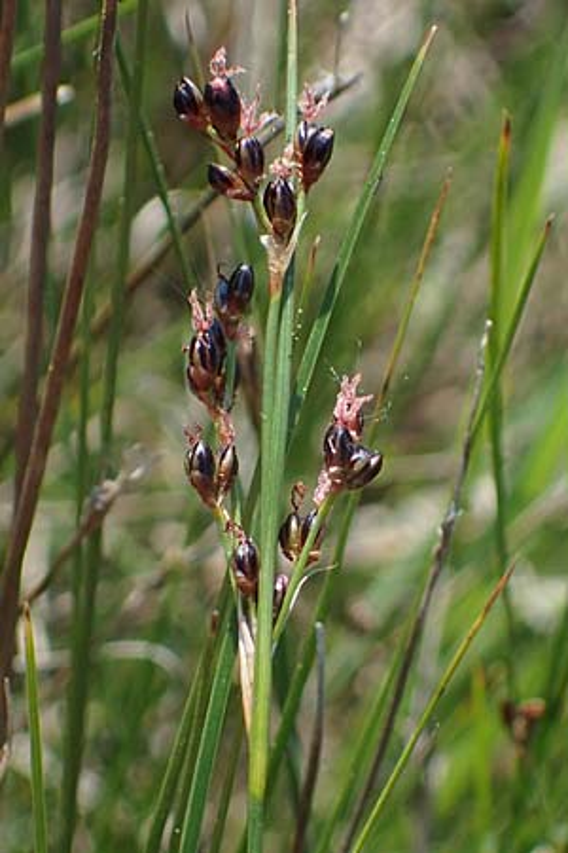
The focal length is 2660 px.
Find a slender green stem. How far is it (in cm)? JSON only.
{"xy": [271, 486], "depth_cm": 12.9}
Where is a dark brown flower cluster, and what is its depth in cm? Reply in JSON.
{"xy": [218, 404], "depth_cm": 13.2}
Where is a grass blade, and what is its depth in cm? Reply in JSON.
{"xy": [493, 359], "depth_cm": 18.1}
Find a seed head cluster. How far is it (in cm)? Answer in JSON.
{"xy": [231, 309], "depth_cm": 13.4}
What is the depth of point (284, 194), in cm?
13.2
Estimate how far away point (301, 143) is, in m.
0.13
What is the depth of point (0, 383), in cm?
26.7
